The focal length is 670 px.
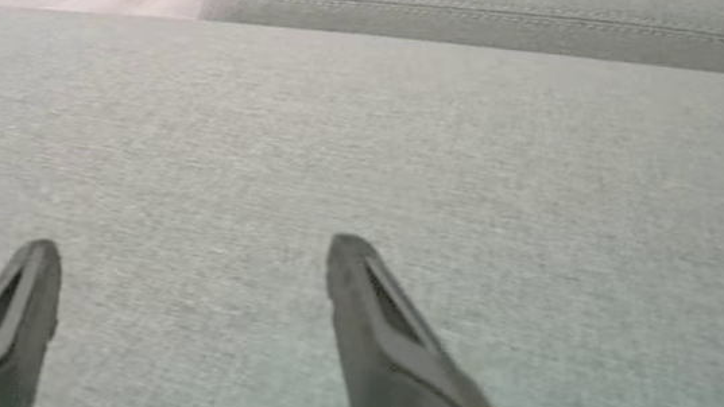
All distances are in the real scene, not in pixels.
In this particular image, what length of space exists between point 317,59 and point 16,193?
15.1cm

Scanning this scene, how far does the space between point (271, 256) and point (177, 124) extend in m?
0.083

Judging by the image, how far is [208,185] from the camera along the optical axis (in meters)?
0.215

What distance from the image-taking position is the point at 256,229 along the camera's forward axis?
0.199 m

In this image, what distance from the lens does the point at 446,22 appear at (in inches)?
19.58

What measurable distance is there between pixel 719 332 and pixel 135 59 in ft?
0.776

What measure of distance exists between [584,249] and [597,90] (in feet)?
0.344

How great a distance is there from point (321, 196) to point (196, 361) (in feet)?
0.234

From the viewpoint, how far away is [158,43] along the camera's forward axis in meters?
0.313

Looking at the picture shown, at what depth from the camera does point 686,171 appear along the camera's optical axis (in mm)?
239

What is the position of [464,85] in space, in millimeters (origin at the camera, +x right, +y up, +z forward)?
(40, 47, 286)

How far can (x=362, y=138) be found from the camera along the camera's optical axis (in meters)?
0.245

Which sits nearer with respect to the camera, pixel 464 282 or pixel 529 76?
pixel 464 282

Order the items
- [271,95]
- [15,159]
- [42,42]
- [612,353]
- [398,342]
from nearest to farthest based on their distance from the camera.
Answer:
1. [398,342]
2. [612,353]
3. [15,159]
4. [271,95]
5. [42,42]

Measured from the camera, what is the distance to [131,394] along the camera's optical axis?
0.495 feet

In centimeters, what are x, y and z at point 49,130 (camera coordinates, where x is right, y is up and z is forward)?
(-11.7, 2.7, 23.9)

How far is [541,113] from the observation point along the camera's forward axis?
10.51 inches

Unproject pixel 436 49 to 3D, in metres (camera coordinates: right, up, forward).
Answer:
(0.033, 0.070, 0.320)

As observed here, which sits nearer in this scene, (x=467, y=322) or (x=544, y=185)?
(x=467, y=322)

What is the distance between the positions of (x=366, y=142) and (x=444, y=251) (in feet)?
0.195

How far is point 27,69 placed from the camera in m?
0.288

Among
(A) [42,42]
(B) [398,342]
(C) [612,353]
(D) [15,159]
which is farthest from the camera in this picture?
(A) [42,42]

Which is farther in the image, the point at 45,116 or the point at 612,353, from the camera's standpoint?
the point at 45,116
